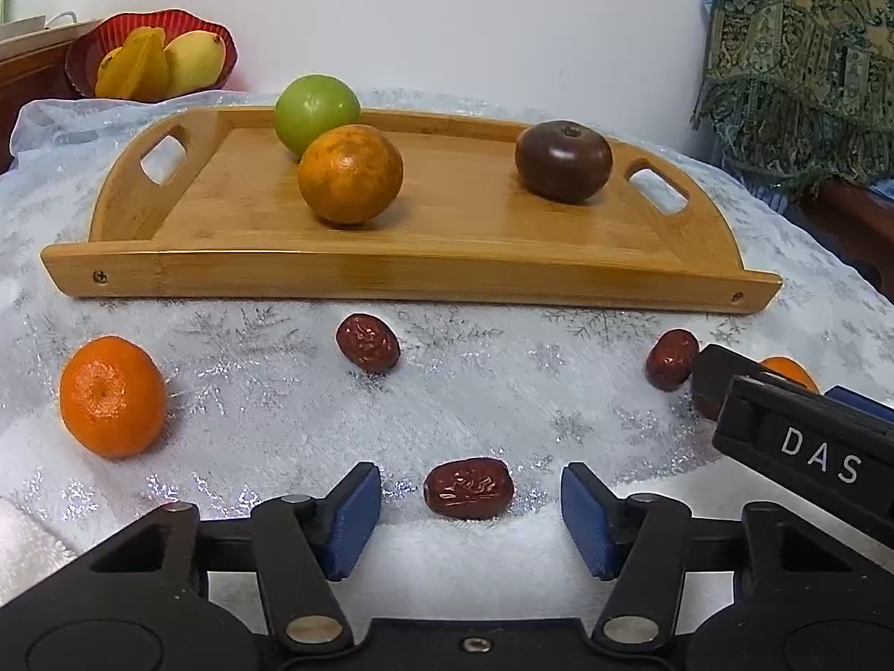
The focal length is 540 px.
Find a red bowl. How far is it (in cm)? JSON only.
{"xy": [86, 53], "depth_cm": 45.7}
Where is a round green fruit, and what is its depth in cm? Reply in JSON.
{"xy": [315, 106], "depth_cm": 31.6}
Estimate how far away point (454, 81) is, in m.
0.734
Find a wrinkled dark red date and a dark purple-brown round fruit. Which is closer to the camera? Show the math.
Wrinkled dark red date: at (476, 488), depth ≈ 16.2 cm
Dark purple-brown round fruit: at (560, 158), depth ≈ 33.2 cm
Depths: 16.2 < 33.2
Answer: wrinkled dark red date
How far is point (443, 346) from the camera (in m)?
0.230
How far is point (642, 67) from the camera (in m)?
0.759
